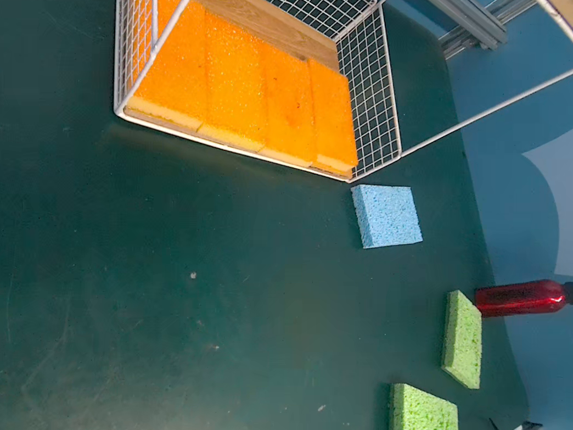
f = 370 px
Find the distance between the spot at [548, 379] and the camera. (Unit: centimetres) Return JSON. -> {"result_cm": 70.8}
How far is the shelf at [370, 72] located from the spot at [446, 29] in centimetres? Return JSON. -> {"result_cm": 44.8}
What's the as-the-crow-flies distance from the spot at [548, 379] to the spot at [354, 180] in centimetres? Return JSON. -> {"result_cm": 53.0}
Measure how far the spot at [445, 394] and the spot at [189, 415] are from each other. (Unit: centimetres) Return JSON. -> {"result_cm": 40.3}
Find the depth of the spot at [445, 394]. (Unit: centimetres) Return JSON. -> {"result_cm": 53.4}
what is distance of the shelf at [370, 72] to the camera
(Unit: centimetres) Return JSON. -> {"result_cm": 50.2}
Could you estimate how far the spot at [228, 327] is from the camera in centimetres? Return JSON. -> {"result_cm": 32.4}
